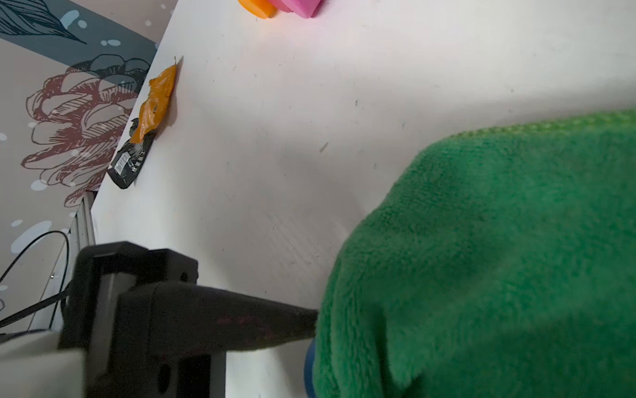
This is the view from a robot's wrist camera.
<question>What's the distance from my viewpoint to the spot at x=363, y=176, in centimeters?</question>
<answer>Estimated at 16.0 cm.</answer>
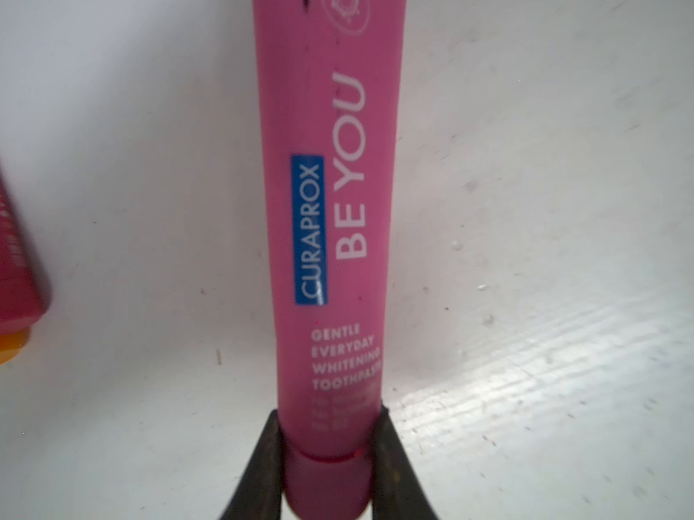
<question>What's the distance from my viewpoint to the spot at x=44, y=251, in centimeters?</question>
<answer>Estimated at 16.2 cm.</answer>
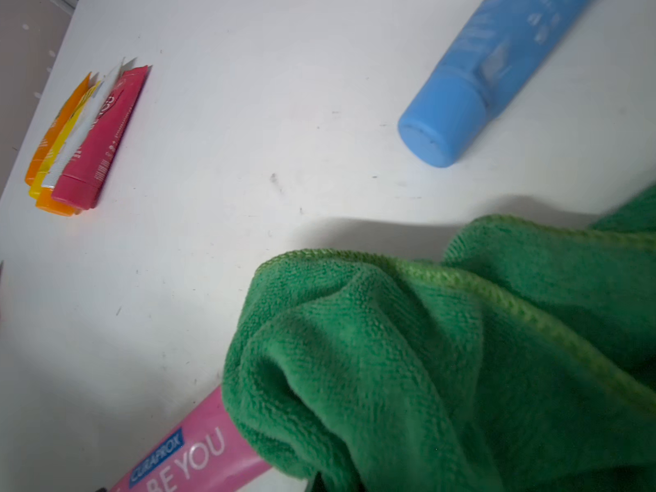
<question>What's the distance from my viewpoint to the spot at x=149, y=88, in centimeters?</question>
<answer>Estimated at 28.7 cm.</answer>
